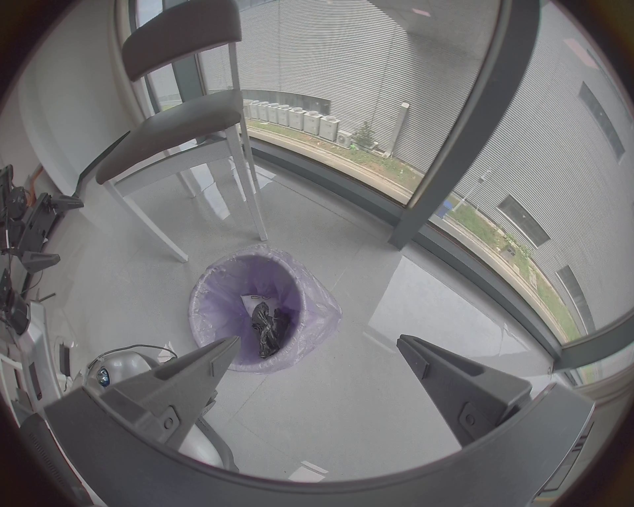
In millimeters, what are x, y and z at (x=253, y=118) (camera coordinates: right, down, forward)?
(-348, -749, 761)

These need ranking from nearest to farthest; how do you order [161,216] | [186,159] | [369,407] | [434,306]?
[186,159] → [369,407] → [434,306] → [161,216]

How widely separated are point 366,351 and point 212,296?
44.3 cm

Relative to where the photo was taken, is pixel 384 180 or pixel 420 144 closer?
pixel 420 144

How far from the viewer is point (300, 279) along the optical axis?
1.055 feet

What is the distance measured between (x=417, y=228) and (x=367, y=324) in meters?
0.350

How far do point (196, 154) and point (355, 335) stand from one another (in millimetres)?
616

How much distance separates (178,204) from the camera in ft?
2.266

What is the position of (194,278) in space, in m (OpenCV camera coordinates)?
(-0.435, 0.084, 0.536)

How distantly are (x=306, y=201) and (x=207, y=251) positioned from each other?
17.82 inches

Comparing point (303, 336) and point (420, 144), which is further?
point (420, 144)

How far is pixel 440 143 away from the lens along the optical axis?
15.66 inches

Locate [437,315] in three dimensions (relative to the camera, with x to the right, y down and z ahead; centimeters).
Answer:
(43.4, 21.6, 51.4)

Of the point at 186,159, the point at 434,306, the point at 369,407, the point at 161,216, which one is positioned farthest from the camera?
the point at 161,216

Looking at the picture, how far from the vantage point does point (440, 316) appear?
0.512 m

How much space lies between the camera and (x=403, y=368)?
1.427ft

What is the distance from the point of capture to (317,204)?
0.715 metres

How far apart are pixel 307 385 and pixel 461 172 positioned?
68.1 cm

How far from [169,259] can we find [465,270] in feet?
3.947

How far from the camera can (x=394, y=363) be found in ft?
1.451

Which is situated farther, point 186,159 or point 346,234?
point 346,234

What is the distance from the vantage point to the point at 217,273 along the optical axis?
32.0 cm

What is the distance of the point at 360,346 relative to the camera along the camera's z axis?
1.540 ft
